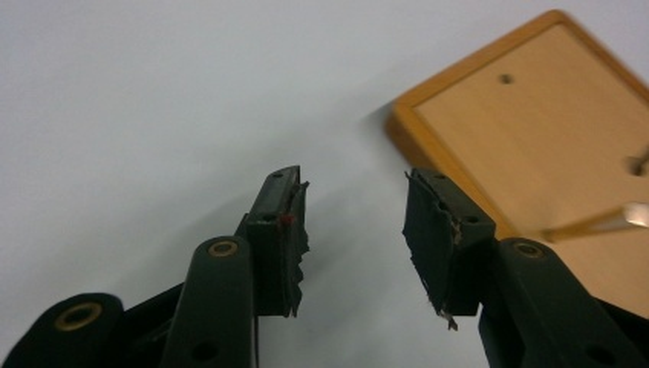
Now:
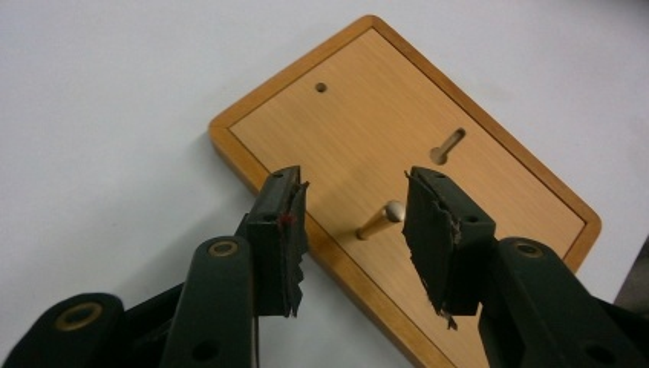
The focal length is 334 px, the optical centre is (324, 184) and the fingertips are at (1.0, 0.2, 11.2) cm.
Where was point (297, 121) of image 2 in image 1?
[481, 110]
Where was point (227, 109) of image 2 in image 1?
[411, 89]
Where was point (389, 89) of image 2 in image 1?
[578, 88]
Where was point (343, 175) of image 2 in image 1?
[531, 172]
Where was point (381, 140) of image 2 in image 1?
[568, 141]
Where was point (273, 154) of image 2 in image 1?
[457, 139]
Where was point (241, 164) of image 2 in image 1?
[427, 145]
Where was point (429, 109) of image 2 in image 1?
[622, 114]
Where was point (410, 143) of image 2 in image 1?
[603, 148]
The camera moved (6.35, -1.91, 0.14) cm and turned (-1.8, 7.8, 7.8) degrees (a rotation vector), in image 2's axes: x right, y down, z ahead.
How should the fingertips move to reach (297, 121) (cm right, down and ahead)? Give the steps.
Same point in image 1: (481, 110)
Lens distortion: small
With the camera's turn undone = (481, 110) rotated by (1.8, -7.8, -7.8) degrees = (418, 86)
Disparity in x = 418 − 297 = 121 px
Pixels from centre = 418 − 324 = 94 px
Depth = (focal length × move right − pixels from centre × move ahead) ÷ disparity = (334 × 6.35 − 94 × 0.14) ÷ 121 = (2120.9 − 13.16) ÷ 121 = 2107.74 ÷ 121 = 17.4 cm
Right of the camera = (x − centre x) × depth ÷ focal length = (297 − 324) × 17.4 ÷ 334 = -1.4 cm
Down from the camera = (y − centre y) × depth ÷ focal length = (121 − 184) × 17.4 ÷ 334 = -3.3 cm
Offset = (right, down, depth) − fingertips = (-1.4, -3.3, 17.4) − (1.0, 0.2, 11.2) = (-2.4, -3.5, 6.2) cm
Between the fingers? no
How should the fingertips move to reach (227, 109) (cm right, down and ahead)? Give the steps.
Same point in image 1: (411, 89)
Lens distortion: small
With the camera's turn undone = (411, 89) rotated by (1.8, -7.8, -7.8) degrees = (350, 72)
Disparity in x = 350 − 227 = 123 px
Pixels from centre = 350 − 324 = 26 px
Depth = (focal length × move right − pixels from centre × move ahead) ÷ disparity = (334 × 6.35 − 26 × 0.14) ÷ 123 = (2120.9 − 3.64) ÷ 123 = 2117.26 ÷ 123 = 17.2 cm
Right of the camera = (x − centre x) × depth ÷ focal length = (227 − 324) × 17.2 ÷ 334 = -5.0 cm
Down from the camera = (y − centre y) × depth ÷ focal length = (109 − 184) × 17.2 ÷ 334 = -3.9 cm
Offset = (right, down, depth) − fingertips = (-5.0, -3.9, 17.2) − (1.0, 0.2, 11.2) = (-6.0, -4.1, 6.0) cm
Between the fingers? no
